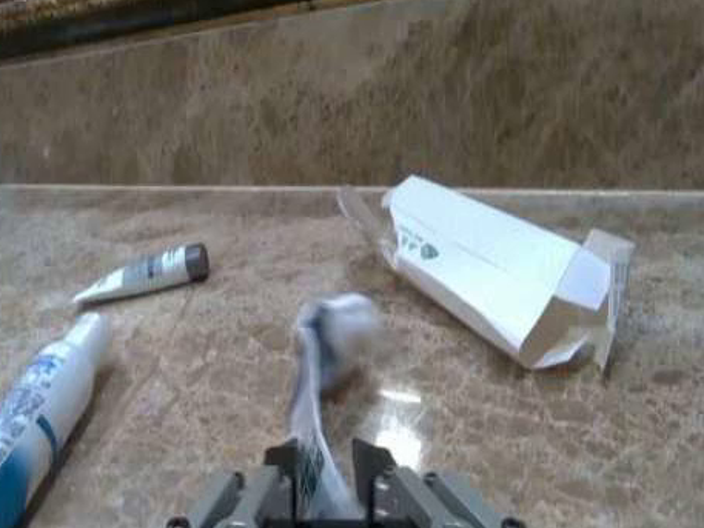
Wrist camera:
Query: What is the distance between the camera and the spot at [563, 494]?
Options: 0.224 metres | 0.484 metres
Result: 0.224 metres
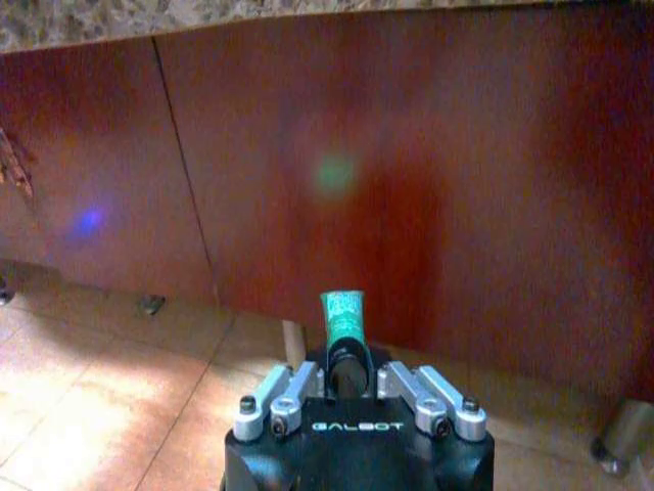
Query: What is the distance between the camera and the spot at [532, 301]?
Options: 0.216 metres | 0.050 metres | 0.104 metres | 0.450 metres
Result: 0.450 metres
